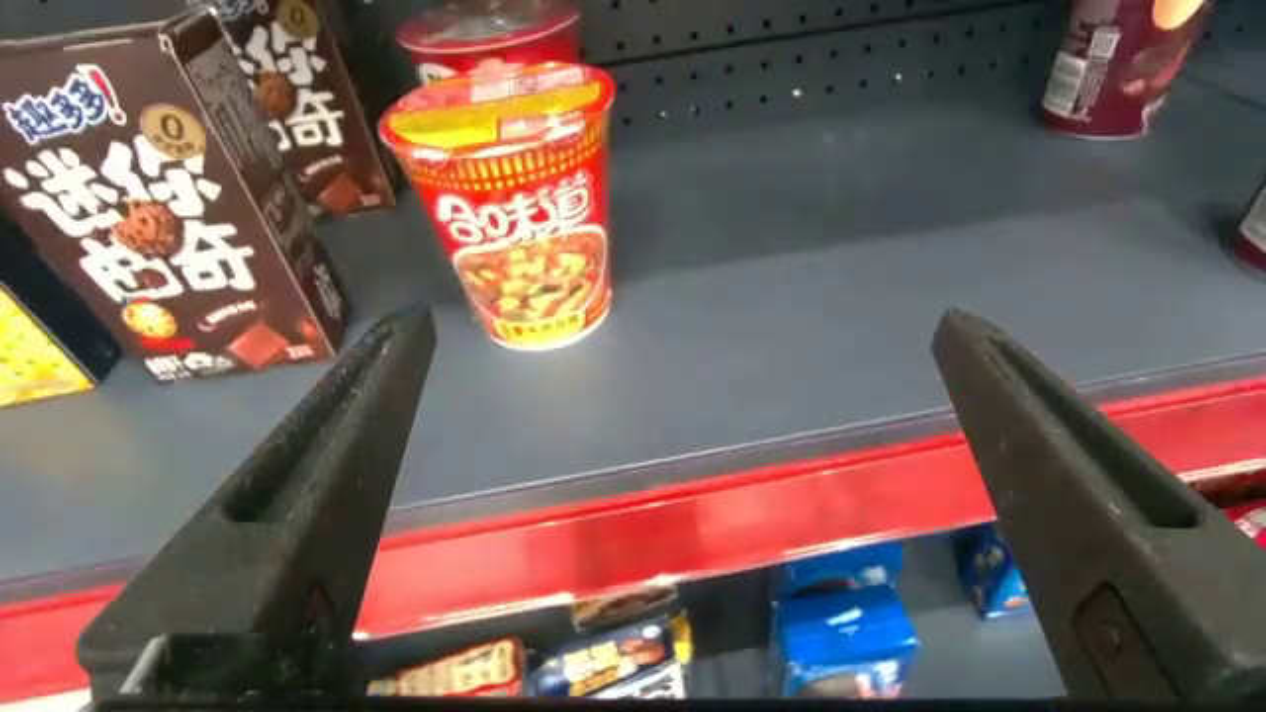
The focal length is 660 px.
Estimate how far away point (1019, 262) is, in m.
0.324
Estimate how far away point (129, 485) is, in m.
0.263
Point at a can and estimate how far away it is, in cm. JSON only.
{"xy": [495, 137], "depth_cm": 22.7}
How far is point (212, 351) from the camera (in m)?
0.295
